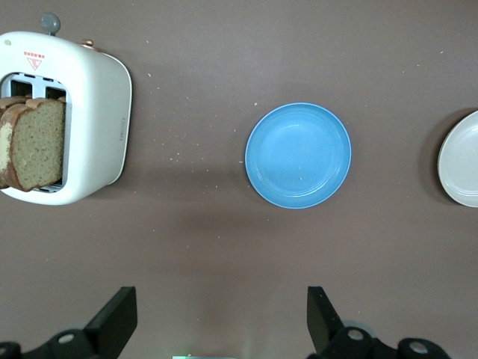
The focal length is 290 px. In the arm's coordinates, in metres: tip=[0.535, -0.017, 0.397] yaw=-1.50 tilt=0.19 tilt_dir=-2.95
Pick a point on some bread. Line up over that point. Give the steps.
Bread: at (32, 130)
Spot straight below the gripper: (230, 157)
Gap right in the image ~ -0.224 m
Gap up in the image ~ 0.077 m
Image right, in the arm's axes = (cos(yaw), sin(yaw)) = (cos(-1.50), sin(-1.50)) = (0.071, -0.997)
Image up, in the arm's axes = (-sin(yaw), cos(yaw)) = (0.997, 0.071)
Move = gap right * image right + gap up * image up = -0.224 * (0.071, -0.997) + 0.077 * (0.997, 0.071) = (0.061, 0.229) m
New position = tip + move = (0.535, -0.017) + (0.061, 0.229) = (0.596, 0.212) m
Length of the move = sqrt(0.061**2 + 0.229**2) = 0.237 m
Already lined up (within 0.02 m)? 0.237 >= 0.02, so no
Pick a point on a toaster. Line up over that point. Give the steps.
Toaster: at (42, 65)
Spot straight below the gripper: (230, 157)
Gap right in the image ~ -0.228 m
Gap up in the image ~ 0.151 m
Image right, in the arm's axes = (cos(yaw), sin(yaw)) = (cos(-1.50), sin(-1.50)) = (0.071, -0.997)
Image up, in the arm's axes = (-sin(yaw), cos(yaw)) = (0.997, 0.071)
Move = gap right * image right + gap up * image up = -0.228 * (0.071, -0.997) + 0.151 * (0.997, 0.071) = (0.134, 0.238) m
New position = tip + move = (0.535, -0.017) + (0.134, 0.238) = (0.669, 0.221) m
Length of the move = sqrt(0.134**2 + 0.238**2) = 0.273 m
Already lined up (within 0.02 m)? 0.273 >= 0.02, so no
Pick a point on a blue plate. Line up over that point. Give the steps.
Blue plate: at (297, 149)
Spot straight below the gripper: (230, 157)
Gap right in the image ~ 0.126 m
Gap up in the image ~ 0.013 m
Image right, in the arm's axes = (cos(yaw), sin(yaw)) = (cos(-1.50), sin(-1.50)) = (0.071, -0.997)
Image up, in the arm's axes = (-sin(yaw), cos(yaw)) = (0.997, 0.071)
Move = gap right * image right + gap up * image up = 0.126 * (0.071, -0.997) + 0.013 * (0.997, 0.071) = (0.022, -0.125) m
New position = tip + move = (0.535, -0.017) + (0.022, -0.125) = (0.557, -0.142) m
Length of the move = sqrt(0.022**2 + (-0.125)**2) = 0.127 m
Already lined up (within 0.02 m)? 0.127 >= 0.02, so no
